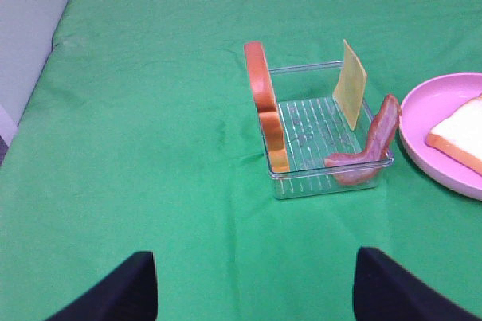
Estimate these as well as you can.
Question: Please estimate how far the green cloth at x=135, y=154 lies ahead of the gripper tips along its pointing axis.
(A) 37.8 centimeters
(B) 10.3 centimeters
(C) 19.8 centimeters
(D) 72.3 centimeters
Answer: (A)

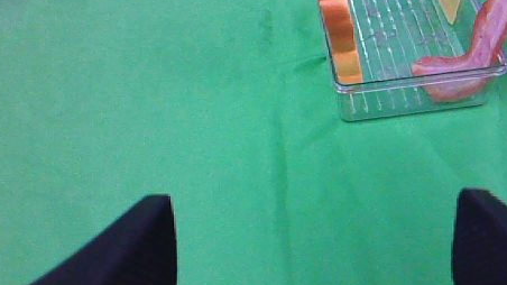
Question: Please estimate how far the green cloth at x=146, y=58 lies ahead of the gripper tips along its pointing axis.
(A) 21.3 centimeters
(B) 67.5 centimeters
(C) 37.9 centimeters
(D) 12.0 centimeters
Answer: (C)

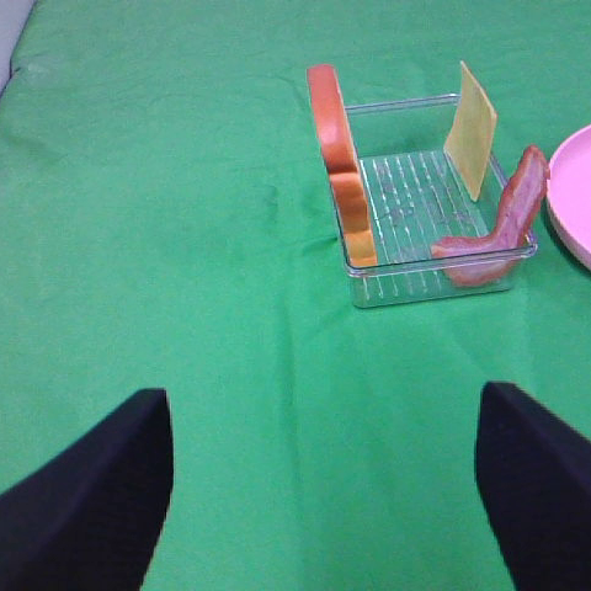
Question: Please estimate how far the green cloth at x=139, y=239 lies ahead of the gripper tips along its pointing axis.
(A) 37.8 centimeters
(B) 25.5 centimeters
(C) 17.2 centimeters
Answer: (A)

